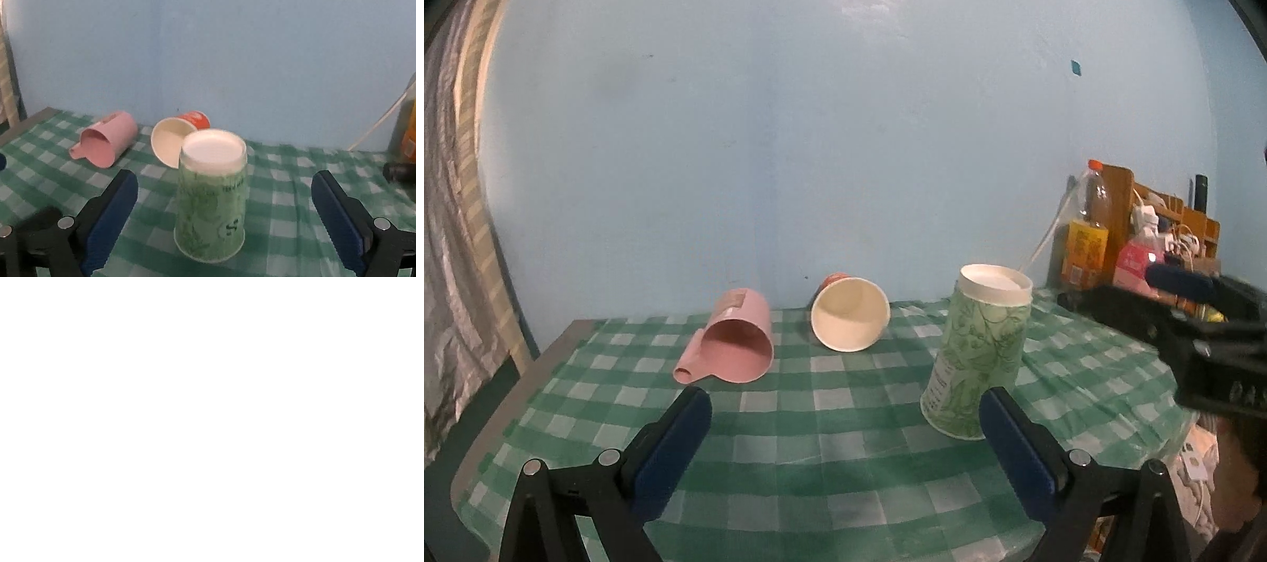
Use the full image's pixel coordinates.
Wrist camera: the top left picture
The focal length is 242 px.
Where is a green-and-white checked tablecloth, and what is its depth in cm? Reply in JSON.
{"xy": [274, 270], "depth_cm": 21.6}
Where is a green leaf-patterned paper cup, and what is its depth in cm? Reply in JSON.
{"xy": [210, 200], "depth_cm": 19.6}
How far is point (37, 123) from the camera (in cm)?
44.8
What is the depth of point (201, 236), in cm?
21.3
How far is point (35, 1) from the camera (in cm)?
43.7
